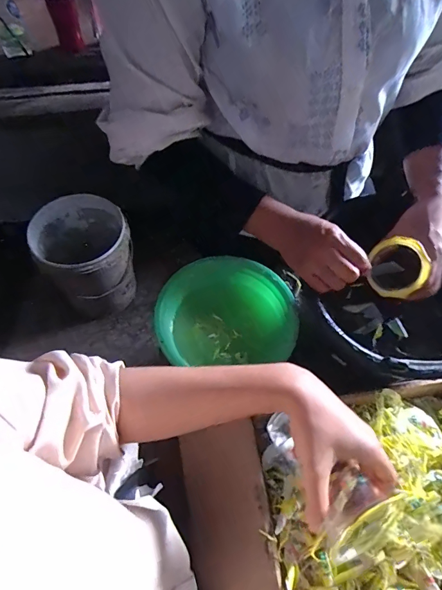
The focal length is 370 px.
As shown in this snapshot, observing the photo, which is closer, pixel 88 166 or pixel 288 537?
pixel 288 537

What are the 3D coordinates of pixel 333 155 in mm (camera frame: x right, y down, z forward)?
(155, -193, 513)

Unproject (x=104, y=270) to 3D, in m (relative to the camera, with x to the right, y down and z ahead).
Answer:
(-0.369, -0.076, 1.178)

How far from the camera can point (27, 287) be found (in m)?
1.223

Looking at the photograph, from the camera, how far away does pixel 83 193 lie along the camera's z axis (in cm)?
125.3

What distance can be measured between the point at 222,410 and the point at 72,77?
100.7cm

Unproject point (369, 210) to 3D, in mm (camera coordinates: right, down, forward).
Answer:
(212, -121, 534)

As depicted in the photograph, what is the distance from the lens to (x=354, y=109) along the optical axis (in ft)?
1.512

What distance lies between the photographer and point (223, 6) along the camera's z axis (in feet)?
1.255

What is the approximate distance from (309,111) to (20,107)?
1.947 meters

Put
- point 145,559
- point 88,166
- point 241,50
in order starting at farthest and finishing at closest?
point 88,166 > point 241,50 > point 145,559

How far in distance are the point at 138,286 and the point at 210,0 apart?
1.077 m

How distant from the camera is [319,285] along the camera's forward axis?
461 mm

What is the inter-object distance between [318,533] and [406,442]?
0.513 ft

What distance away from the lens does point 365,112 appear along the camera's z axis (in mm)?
475

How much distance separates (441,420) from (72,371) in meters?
0.495

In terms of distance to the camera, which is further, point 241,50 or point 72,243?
point 72,243

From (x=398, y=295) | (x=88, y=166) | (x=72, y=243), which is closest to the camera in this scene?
(x=398, y=295)

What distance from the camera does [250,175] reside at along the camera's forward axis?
0.566m

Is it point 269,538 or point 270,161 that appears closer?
point 269,538

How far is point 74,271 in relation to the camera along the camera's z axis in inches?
45.39

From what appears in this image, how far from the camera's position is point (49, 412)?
27.9 centimetres

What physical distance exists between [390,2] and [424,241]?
26.9 cm
